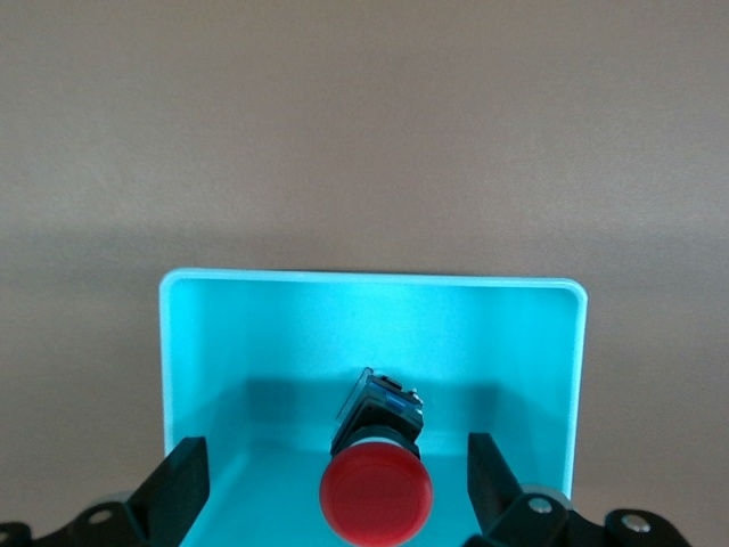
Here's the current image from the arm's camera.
[request] Guess how far the red button located at (377,499) is from the lens. Report lengths in cm.
[reply] Its depth is about 14.8 centimeters.
[request] What distance is pixel (197,292) from the camera at in cm?
[reply] About 16.8 centimeters.
[request] Depth to pixel (209,356), please. Report lengths in cm.
[reply] Depth: 18.3 centimeters.
[request] In three-dimensional space, how far apart are pixel (197,292) and the red button located at (377,499) in cm?
[reply] Approximately 9.9 centimeters.
[request] I'd like the distance from the camera to pixel (507,59). Report lengths in cm.
[reply] Roughly 20.5 centimeters from the viewpoint.
[request] Range to pixel (83,22) in cm?
[reply] Maybe 20.5 centimeters.
[request] Distance of pixel (343,136) from the lens in cm?
[reply] It's roughly 21.0 centimeters from the lens.
